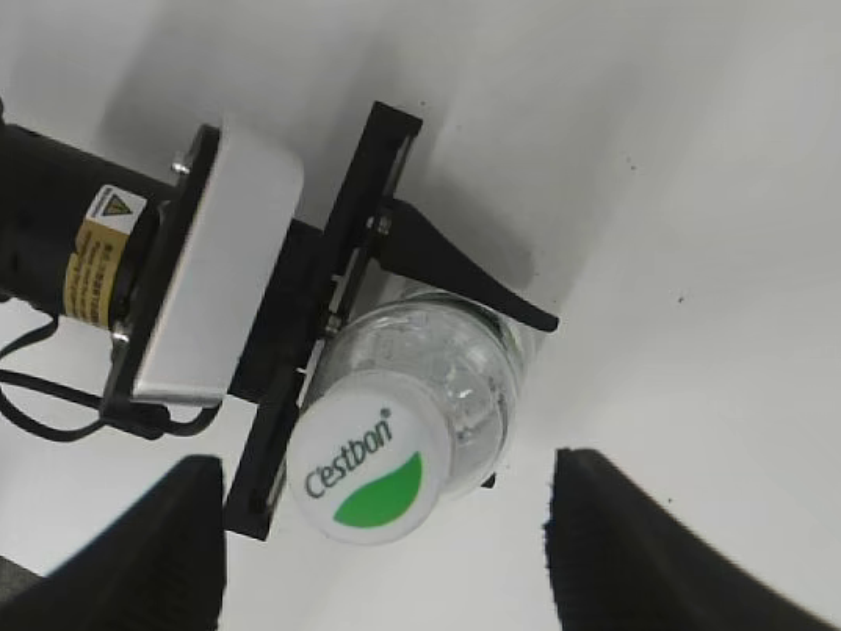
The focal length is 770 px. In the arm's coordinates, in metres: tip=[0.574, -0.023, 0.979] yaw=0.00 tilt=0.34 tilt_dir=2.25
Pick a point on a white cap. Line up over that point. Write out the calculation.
White cap: at (370, 450)
Where the gripper would land: (413, 464)
Offset right in the image ≈ -0.008 m
Offset up in the image ≈ 0.002 m
Image right, in the arm's axes = (cos(yaw), sin(yaw)) = (cos(0.00), sin(0.00)) = (1.000, 0.000)
Image up, in the arm's axes = (-sin(yaw), cos(yaw)) = (0.000, 1.000)
Move = offset right * image right + offset up * image up = -0.008 * (1.000, 0.000) + 0.002 * (0.000, 1.000) = (-0.008, 0.002) m
New position = tip + move = (0.574, -0.023) + (-0.008, 0.002) = (0.566, -0.021) m
Length of the move = sqrt((-0.008)^2 + 0.002^2) = 0.008 m
Lined up before moving (within 0.02 m)? 0.008 < 0.02, so yes
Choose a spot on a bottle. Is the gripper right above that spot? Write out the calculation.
Bottle: at (412, 398)
Where the gripper would land: (413, 464)
Offset right in the image ≈ -0.001 m
Offset up in the image ≈ 0.011 m
Image right, in the arm's axes = (cos(yaw), sin(yaw)) = (cos(0.00), sin(0.00)) = (1.000, 0.000)
Image up, in the arm's axes = (-sin(yaw), cos(yaw)) = (0.000, 1.000)
Move = offset right * image right + offset up * image up = -0.001 * (1.000, 0.000) + 0.011 * (0.000, 1.000) = (-0.001, 0.011) m
New position = tip + move = (0.574, -0.023) + (-0.001, 0.011) = (0.573, -0.012) m
Length of the move = sqrt((-0.001)^2 + 0.011^2) = 0.011 m
Lined up (within 0.02 m)? 0.011 < 0.02, so yes
